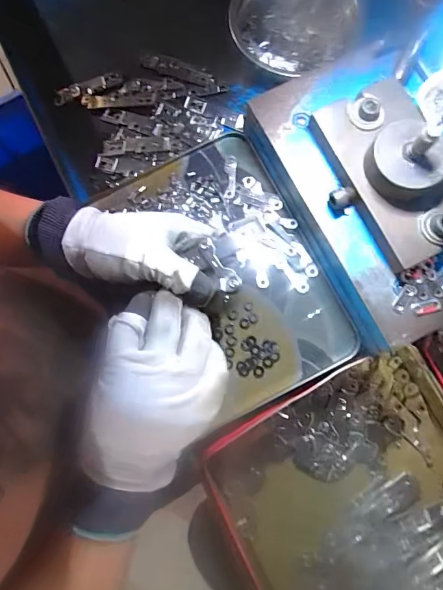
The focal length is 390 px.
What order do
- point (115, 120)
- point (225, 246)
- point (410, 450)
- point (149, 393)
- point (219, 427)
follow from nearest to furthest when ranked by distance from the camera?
point (149, 393), point (225, 246), point (219, 427), point (410, 450), point (115, 120)

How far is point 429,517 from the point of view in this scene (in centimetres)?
38.9

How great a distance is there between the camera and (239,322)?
0.372 m

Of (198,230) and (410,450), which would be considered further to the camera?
(410,450)

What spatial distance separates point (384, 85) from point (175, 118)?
234 millimetres

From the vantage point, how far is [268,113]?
35.3 centimetres

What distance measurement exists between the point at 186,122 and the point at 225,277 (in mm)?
248

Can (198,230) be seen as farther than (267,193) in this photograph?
No

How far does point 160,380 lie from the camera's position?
0.242 meters

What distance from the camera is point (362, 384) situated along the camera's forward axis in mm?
402

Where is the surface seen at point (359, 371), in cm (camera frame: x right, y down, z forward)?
(14.2, 7.8, 40.6)

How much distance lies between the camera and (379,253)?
32.2cm

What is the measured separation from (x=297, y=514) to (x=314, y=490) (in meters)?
0.028

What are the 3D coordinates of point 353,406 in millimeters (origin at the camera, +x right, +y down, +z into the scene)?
(132, 111, 397)

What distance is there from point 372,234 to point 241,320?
0.459 feet

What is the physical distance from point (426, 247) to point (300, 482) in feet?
0.833

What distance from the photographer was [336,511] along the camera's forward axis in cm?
39.2

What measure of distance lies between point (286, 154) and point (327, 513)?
1.132ft

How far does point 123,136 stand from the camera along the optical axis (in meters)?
0.446

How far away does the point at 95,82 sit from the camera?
0.463m

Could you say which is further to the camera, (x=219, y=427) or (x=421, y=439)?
(x=421, y=439)

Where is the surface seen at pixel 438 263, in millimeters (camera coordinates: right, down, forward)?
(181, -27, 323)

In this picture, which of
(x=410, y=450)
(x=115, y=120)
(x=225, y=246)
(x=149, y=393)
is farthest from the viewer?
(x=115, y=120)
